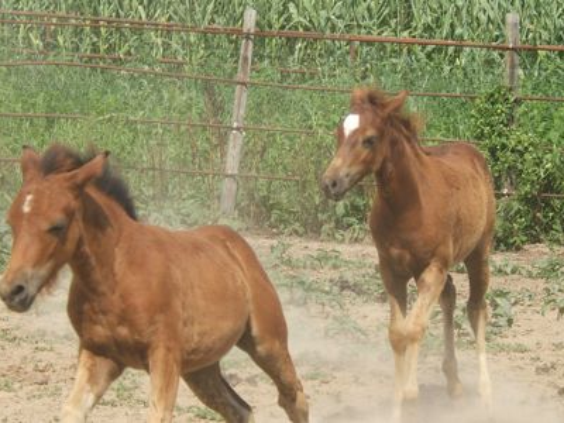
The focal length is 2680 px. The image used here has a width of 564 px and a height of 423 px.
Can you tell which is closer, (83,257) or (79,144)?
(83,257)

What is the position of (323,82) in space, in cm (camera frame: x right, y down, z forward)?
(45, -140, 2908)

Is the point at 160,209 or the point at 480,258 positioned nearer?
the point at 480,258

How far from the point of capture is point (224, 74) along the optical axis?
93.9 ft

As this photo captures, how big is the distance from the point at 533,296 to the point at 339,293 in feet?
5.17

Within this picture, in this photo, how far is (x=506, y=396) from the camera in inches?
655

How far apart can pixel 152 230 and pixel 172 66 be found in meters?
19.7

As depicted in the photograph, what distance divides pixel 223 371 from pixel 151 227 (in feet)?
14.8

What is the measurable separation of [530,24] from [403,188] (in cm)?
1899

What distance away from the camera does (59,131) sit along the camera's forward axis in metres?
27.2

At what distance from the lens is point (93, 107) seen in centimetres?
2852

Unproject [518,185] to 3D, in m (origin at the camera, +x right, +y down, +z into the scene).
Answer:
(2.25, -0.25, 25.49)

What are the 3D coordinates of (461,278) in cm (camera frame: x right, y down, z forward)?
(150, 56, 2236)

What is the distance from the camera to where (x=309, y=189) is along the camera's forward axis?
84.5 feet

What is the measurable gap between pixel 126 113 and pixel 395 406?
537 inches

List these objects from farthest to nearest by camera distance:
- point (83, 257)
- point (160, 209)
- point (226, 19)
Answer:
point (226, 19) → point (160, 209) → point (83, 257)

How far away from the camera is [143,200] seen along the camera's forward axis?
82.3 ft

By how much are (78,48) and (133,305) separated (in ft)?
79.7

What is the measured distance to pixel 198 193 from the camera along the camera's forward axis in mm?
26316

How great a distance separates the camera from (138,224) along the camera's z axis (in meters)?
11.9

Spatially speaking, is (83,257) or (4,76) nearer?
(83,257)

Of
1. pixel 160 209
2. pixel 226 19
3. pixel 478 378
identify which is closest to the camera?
pixel 478 378

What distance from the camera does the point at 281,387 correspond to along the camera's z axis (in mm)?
12827
